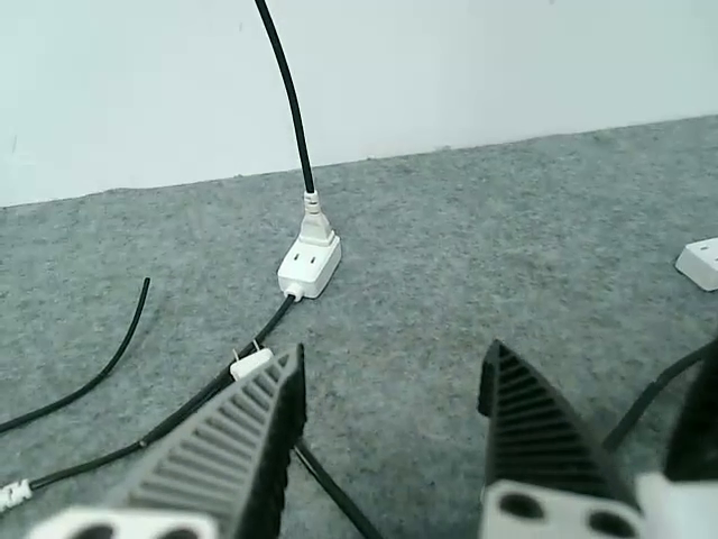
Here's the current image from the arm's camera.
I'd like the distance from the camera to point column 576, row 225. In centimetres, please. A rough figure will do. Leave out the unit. 39
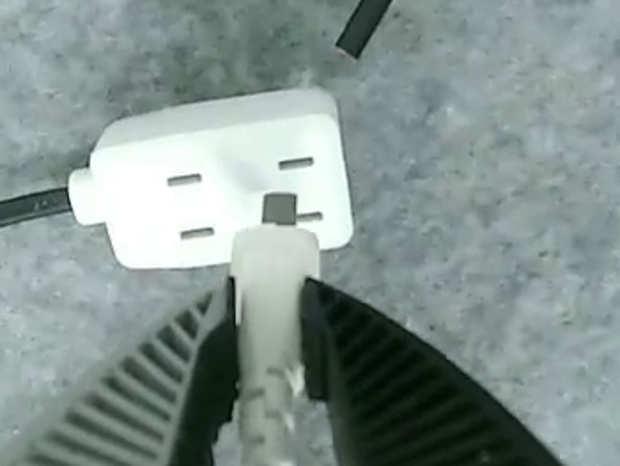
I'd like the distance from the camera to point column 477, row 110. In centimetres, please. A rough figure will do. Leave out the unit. 18
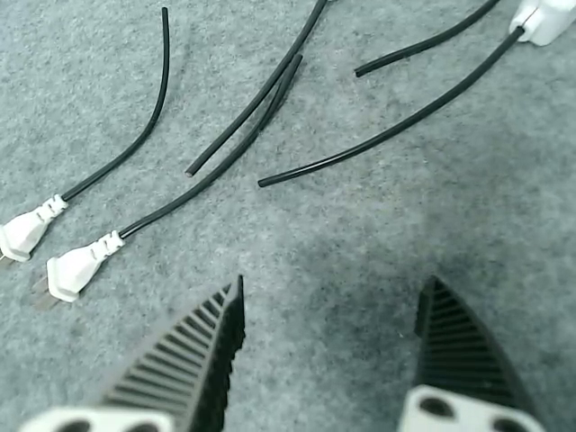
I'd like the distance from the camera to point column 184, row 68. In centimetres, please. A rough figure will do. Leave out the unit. 24
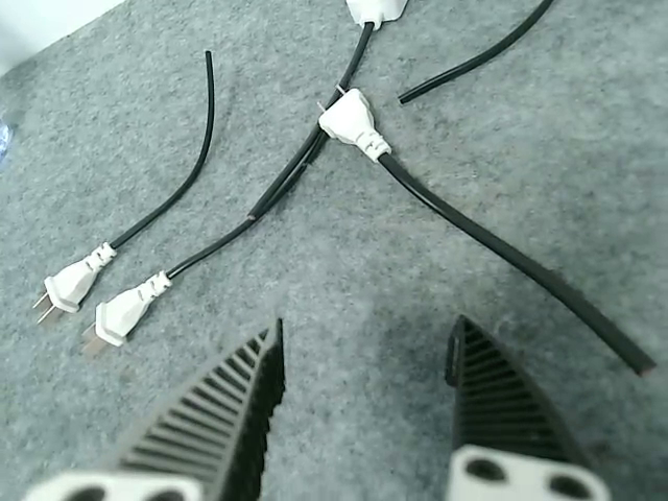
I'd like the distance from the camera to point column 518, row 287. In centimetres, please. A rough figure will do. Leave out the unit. 17
